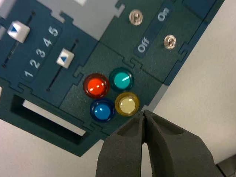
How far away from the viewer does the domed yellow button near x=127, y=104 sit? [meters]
Around 0.209 m.

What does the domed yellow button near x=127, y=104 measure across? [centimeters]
Close to 3.3 cm.

